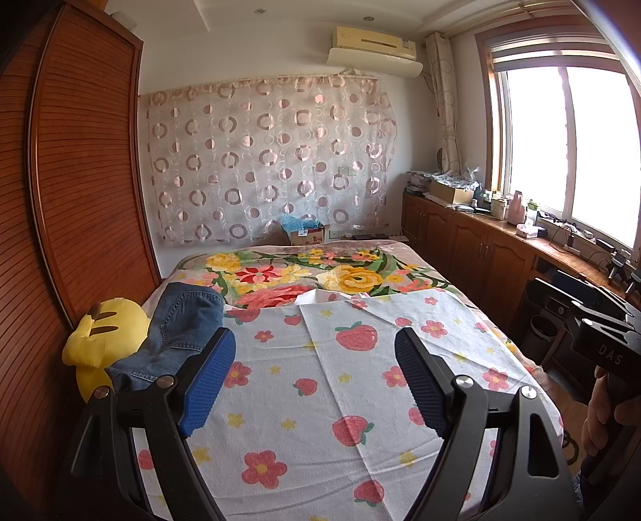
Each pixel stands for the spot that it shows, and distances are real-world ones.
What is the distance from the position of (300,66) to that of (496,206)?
1871 millimetres

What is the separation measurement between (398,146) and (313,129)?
2.604 feet

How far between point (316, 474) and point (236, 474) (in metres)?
0.09

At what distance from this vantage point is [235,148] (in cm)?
174.3

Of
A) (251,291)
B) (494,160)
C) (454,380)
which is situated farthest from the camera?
(494,160)

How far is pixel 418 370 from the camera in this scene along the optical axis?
0.08 m

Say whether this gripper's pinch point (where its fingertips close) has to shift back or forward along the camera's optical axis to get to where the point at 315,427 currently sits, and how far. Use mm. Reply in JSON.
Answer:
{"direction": "forward", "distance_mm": 137}

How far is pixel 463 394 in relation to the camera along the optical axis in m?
0.06

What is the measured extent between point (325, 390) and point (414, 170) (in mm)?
2277

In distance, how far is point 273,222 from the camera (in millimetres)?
2065

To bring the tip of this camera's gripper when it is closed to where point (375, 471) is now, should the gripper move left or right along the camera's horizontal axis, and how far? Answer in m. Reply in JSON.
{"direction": "right", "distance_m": 0.070}

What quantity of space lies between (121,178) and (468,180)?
7.486 ft

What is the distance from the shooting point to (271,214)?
2.04 metres

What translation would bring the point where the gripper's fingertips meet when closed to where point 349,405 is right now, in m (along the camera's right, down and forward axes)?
(0.048, 0.146, 0.167)

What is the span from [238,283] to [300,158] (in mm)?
1265

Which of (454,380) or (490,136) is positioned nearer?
(454,380)

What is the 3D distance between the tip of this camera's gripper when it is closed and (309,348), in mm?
287

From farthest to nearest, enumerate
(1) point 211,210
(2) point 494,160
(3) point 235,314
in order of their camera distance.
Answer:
1. (1) point 211,210
2. (2) point 494,160
3. (3) point 235,314

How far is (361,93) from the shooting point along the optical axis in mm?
1699

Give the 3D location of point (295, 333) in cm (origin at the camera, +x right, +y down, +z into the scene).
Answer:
(-3.2, 11.2, 43.6)

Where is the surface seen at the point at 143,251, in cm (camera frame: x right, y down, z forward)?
(-85.8, -9.6, 103.2)

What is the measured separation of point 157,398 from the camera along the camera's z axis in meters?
0.06

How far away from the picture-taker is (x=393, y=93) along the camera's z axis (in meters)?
1.73

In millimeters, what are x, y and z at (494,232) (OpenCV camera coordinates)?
(1075, -228, 1176)

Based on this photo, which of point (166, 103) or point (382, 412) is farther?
point (166, 103)

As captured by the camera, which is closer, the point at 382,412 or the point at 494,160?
the point at 382,412

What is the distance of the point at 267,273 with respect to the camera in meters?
1.22
